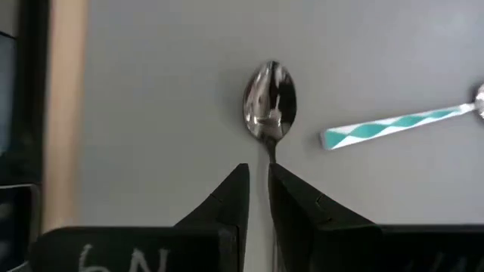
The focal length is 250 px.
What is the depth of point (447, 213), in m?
0.19
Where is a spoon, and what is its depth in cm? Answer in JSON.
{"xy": [269, 95], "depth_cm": 16.3}
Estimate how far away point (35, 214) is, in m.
0.14
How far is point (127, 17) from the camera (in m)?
0.17
